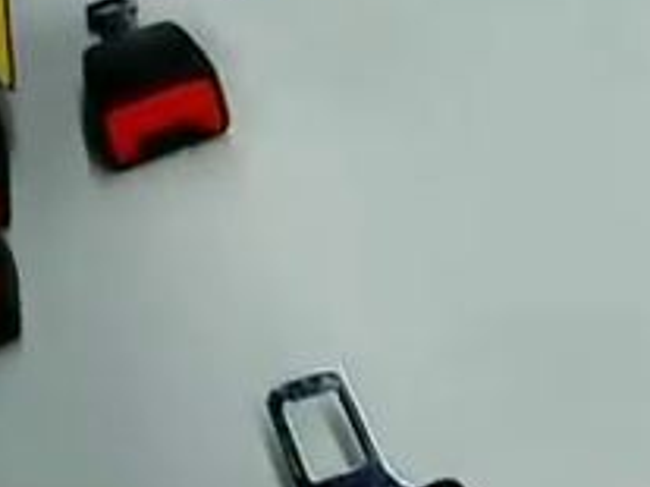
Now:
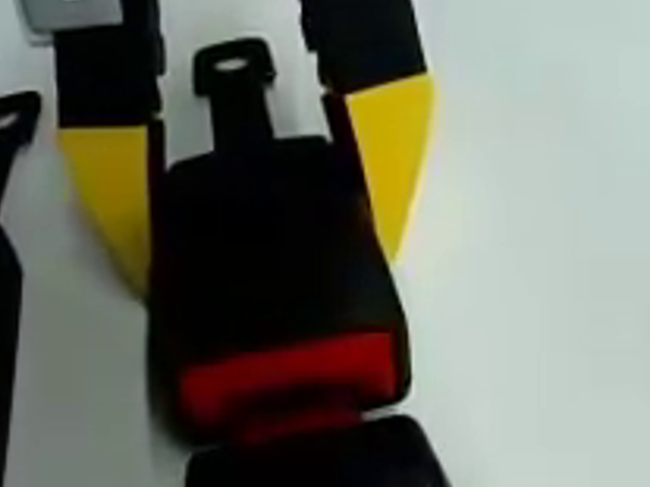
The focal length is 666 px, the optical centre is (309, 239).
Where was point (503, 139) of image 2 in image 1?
[287, 18]
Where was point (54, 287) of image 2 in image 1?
[27, 138]
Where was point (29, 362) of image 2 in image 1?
[19, 172]
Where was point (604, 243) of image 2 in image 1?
[351, 50]
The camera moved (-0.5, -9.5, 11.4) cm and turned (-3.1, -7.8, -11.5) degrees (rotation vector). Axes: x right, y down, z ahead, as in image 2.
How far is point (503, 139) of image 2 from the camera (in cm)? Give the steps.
Same point in image 1: (287, 18)
Lens distortion: too large to triangulate
Estimated depth ≈ 20.5 cm
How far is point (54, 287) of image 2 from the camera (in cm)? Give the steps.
Same point in image 1: (27, 138)
Lens distortion: too large to triangulate
Estimated depth ≈ 17.5 cm
